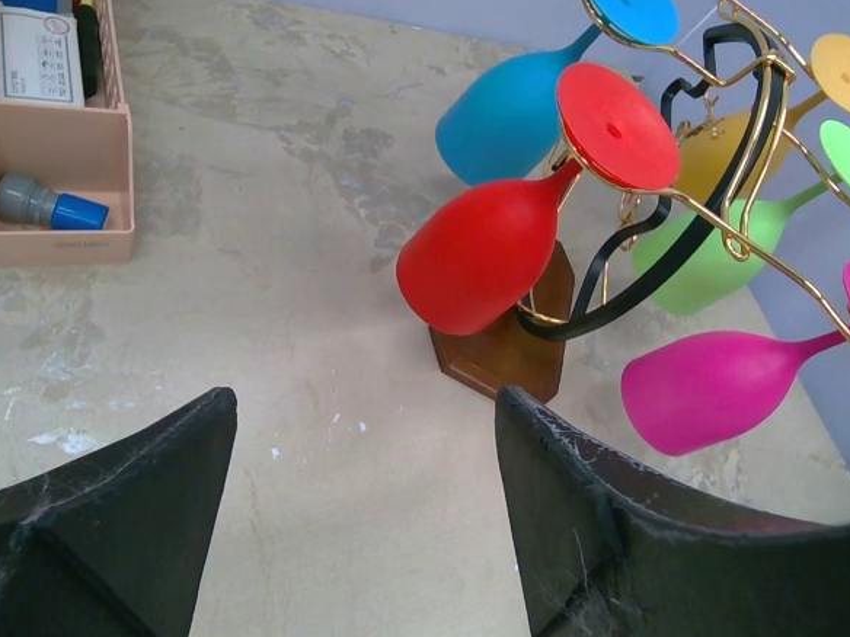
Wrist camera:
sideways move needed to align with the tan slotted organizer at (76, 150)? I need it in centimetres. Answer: left by 20.3
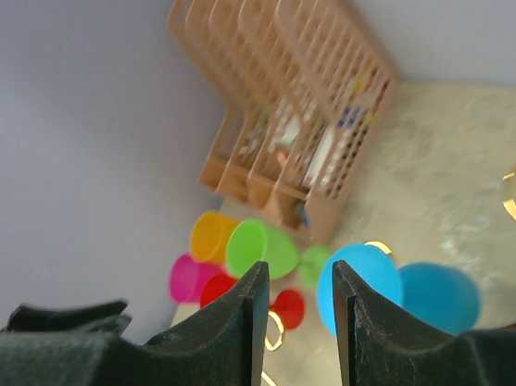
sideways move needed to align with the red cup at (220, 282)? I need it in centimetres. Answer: left by 12.4
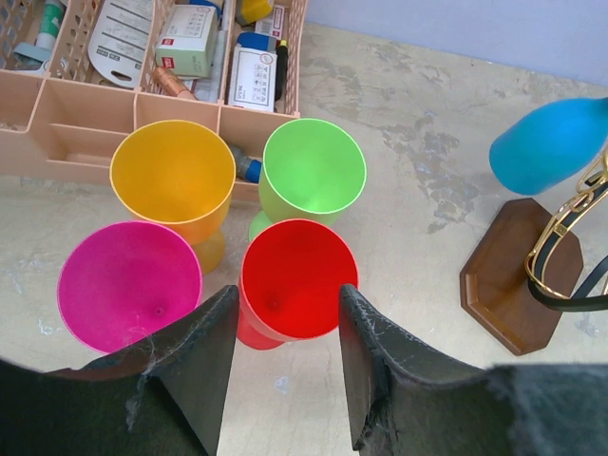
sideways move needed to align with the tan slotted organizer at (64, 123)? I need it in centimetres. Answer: left by 24.0
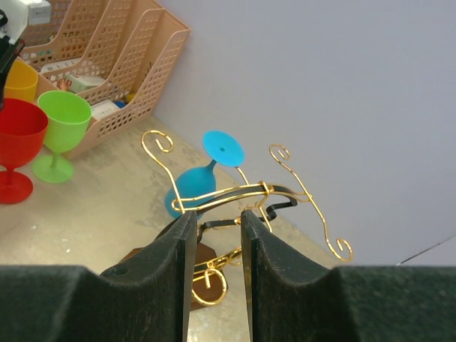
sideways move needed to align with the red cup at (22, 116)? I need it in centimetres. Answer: left by 30.8
